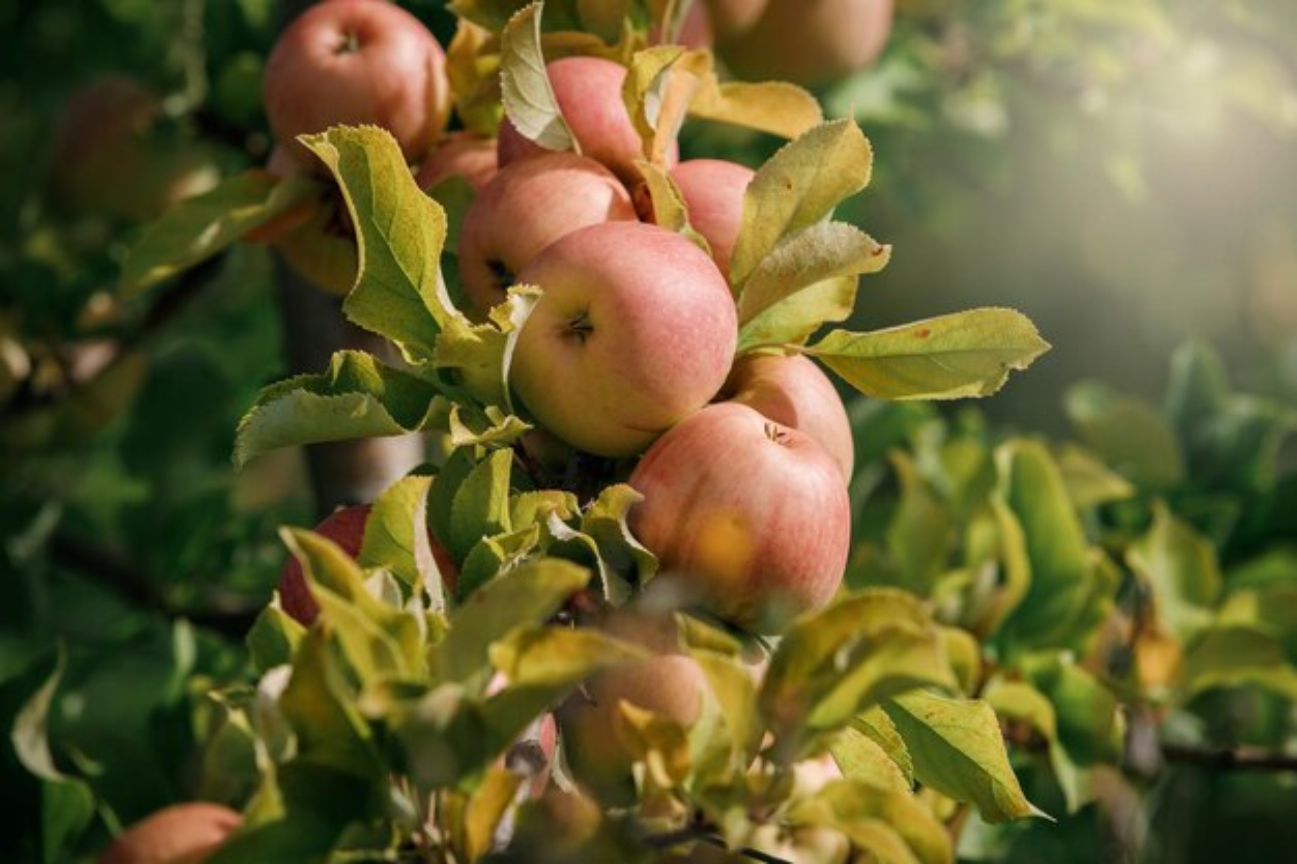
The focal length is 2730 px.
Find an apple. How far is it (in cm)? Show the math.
Position in the image: (622, 336)
Opposite edges: (562, 438), (680, 237)
Size in pixels = √((680 - 562)² + (438 - 237)²) = 233 px
Real size ≈ 7.1 cm
Depth = focal length × real size / size in pixels = 2730 × 7.1 / 233 = 83.2 cm
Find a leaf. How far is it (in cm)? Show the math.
Position in the image: (935, 355)
Opposite edges: (802, 351), (1047, 344)
Size in pixels = √((1047 - 802)² + (351 - 344)²) = 245 px
Real size ≈ 7.8 cm
Depth = focal length × real size / size in pixels = 2730 × 7.8 / 245 = 86.9 cm
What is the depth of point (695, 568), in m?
0.818
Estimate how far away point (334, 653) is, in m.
0.752
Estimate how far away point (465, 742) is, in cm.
73.6
